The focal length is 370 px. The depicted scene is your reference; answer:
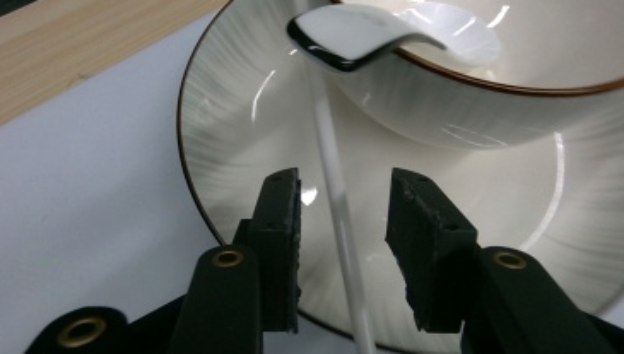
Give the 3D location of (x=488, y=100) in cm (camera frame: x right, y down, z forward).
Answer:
(4.5, -1.9, 9.3)

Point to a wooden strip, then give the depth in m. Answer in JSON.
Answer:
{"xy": [79, 48], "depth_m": 0.212}

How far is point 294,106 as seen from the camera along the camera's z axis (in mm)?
166

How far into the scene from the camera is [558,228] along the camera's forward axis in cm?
14.2

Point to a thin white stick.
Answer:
(332, 154)

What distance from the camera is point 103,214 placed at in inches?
5.89

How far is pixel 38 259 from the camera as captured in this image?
142 millimetres

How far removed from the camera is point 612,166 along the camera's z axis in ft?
0.470

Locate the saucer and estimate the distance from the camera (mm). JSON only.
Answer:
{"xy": [233, 117], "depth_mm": 154}

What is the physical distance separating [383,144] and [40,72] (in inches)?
7.60

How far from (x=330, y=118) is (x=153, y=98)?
85 millimetres

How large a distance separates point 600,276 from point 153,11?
0.845 feet

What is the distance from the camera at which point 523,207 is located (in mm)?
149

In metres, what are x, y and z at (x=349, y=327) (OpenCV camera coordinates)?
(0.011, 0.045, 0.111)

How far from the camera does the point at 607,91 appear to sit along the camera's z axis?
92mm

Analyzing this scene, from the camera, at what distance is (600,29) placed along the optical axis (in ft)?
0.421

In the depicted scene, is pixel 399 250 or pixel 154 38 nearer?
pixel 399 250

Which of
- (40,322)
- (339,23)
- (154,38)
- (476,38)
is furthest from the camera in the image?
(154,38)

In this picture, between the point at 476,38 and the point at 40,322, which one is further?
the point at 476,38

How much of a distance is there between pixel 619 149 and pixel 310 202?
12.3 centimetres
